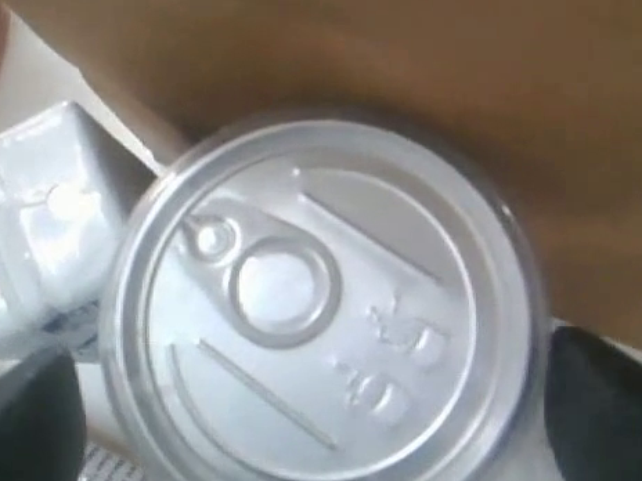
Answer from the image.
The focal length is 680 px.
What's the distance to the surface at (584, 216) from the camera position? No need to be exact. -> Around 14 centimeters
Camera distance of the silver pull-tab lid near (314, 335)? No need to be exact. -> Around 11 centimeters
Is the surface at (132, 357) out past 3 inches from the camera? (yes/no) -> Yes
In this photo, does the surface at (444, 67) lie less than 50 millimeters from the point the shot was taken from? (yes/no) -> No
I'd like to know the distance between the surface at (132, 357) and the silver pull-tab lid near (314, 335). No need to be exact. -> Around 3 centimeters
